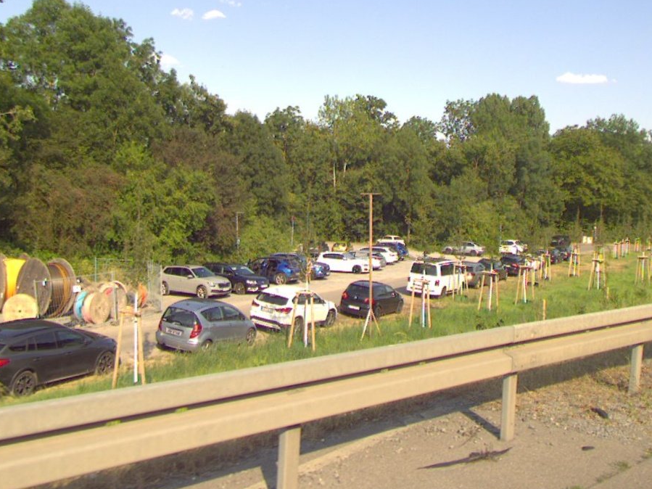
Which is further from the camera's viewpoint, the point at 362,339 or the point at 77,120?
the point at 77,120

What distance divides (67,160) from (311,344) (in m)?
29.2

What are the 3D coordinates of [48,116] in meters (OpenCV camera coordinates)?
(-17.59, -7.76, 44.28)

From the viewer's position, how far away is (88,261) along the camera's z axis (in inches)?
1512

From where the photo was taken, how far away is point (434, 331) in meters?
23.7

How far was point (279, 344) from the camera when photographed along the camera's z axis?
2067 centimetres

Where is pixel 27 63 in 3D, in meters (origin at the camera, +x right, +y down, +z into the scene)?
(-21.31, -12.40, 49.67)

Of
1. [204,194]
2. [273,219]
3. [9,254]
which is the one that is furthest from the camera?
[273,219]

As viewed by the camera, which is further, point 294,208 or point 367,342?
point 294,208

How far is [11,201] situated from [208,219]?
41.0ft

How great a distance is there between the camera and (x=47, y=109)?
47.0m

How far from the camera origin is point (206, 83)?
58.0 metres

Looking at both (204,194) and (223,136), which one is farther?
(223,136)

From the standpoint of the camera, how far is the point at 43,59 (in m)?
46.3

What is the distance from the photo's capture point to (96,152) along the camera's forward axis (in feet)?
149

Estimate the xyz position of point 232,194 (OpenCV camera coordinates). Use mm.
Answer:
(-6965, -3514, 52729)

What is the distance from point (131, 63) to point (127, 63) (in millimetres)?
343

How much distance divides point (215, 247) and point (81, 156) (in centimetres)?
1111

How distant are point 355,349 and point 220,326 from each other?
14.6 ft

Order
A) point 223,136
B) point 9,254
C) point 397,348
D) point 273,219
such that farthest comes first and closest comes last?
1. point 273,219
2. point 223,136
3. point 9,254
4. point 397,348

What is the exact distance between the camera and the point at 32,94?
156 feet

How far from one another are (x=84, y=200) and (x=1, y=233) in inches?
179

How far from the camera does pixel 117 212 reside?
38.0m
